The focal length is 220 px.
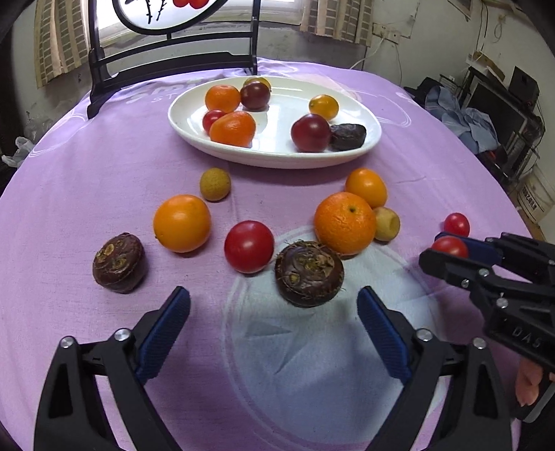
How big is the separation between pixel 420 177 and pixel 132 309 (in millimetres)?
317

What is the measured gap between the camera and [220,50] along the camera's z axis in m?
0.758

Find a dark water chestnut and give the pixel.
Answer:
(309, 273)

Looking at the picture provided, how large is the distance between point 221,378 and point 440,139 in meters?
0.477

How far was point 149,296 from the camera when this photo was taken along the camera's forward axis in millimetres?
119

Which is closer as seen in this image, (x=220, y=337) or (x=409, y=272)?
(x=220, y=337)

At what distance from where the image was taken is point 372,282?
0.143 m

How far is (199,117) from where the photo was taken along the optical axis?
0.242 m

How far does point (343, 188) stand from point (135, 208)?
0.609ft

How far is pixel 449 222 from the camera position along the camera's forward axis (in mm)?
170

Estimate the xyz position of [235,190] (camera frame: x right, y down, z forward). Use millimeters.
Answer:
(-34, -29, 180)

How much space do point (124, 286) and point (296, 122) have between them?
7.64 inches

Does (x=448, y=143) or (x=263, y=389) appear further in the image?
(x=448, y=143)

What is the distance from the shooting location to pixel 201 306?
0.121m

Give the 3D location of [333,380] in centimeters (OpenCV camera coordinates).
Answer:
(3.3, 8.8, 10.0)

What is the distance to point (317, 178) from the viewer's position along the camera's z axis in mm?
200

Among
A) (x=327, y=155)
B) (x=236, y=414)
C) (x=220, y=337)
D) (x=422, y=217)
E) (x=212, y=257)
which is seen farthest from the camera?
(x=422, y=217)

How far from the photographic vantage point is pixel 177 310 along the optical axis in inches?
3.70
